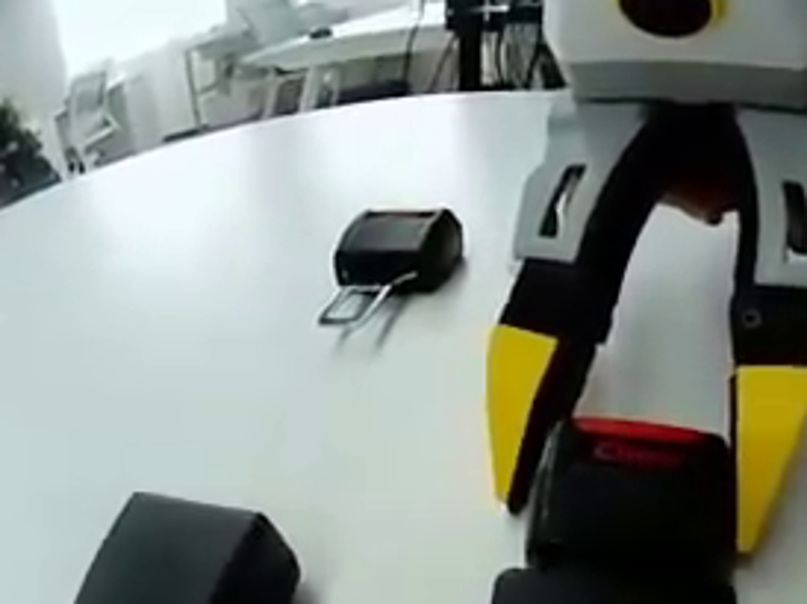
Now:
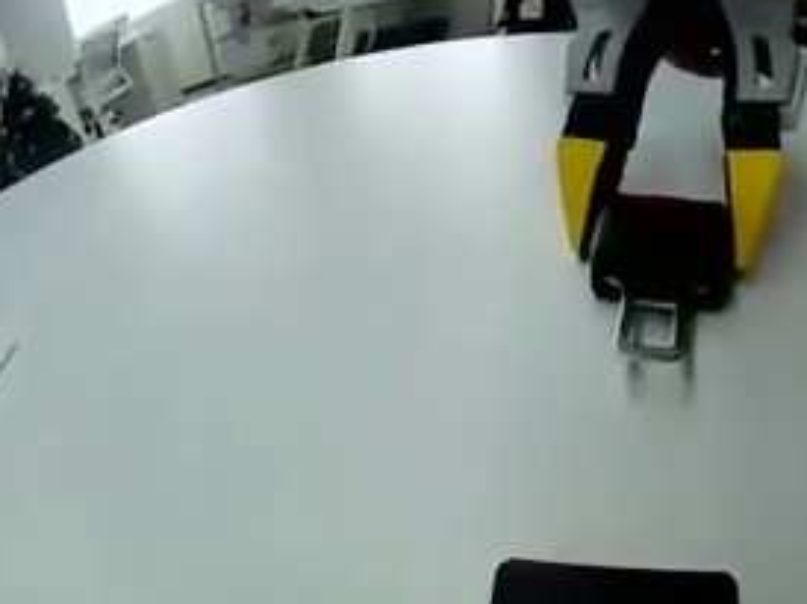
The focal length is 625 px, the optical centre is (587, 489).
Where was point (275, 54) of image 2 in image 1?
[254, 107]
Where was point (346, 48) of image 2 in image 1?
[308, 105]
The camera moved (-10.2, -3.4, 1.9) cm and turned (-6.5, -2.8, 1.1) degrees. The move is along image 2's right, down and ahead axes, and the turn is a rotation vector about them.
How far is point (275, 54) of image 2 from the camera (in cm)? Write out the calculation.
In image 1: (254, 107)
Lens distortion: too large to triangulate
Depth ≈ 285.0 cm
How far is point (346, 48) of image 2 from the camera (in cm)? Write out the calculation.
In image 1: (308, 105)
Lens distortion: too large to triangulate
Depth ≈ 144.5 cm
